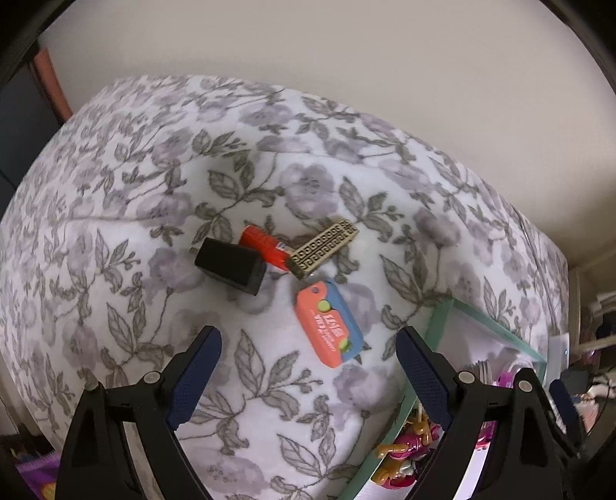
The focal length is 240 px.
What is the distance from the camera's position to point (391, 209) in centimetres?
25.2

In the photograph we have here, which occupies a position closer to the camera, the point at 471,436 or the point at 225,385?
the point at 471,436

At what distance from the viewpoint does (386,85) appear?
267 millimetres

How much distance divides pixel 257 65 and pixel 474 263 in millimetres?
457

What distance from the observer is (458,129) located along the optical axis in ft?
0.887

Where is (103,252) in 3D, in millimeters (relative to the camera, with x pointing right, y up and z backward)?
(-238, 14, -201)

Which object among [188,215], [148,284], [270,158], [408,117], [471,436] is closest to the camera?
[471,436]

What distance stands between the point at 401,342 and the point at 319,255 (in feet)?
0.352

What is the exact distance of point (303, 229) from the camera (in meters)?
0.234

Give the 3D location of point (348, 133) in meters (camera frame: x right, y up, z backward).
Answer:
(0.056, 0.180, -0.287)

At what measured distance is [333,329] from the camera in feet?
0.608

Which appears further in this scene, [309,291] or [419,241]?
[419,241]

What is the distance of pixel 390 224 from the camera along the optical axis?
0.245m

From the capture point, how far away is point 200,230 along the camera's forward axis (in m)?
0.222

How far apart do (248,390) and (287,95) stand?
1.304 feet

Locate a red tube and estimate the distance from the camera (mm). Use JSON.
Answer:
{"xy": [265, 247], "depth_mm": 199}

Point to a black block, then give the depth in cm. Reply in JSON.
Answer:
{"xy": [231, 266], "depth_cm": 17.6}

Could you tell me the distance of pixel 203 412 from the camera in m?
0.168

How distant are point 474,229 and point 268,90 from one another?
0.380m

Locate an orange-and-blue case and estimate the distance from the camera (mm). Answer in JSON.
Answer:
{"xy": [328, 324], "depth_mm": 186}

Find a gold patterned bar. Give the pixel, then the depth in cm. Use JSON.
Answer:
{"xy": [324, 247], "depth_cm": 20.1}
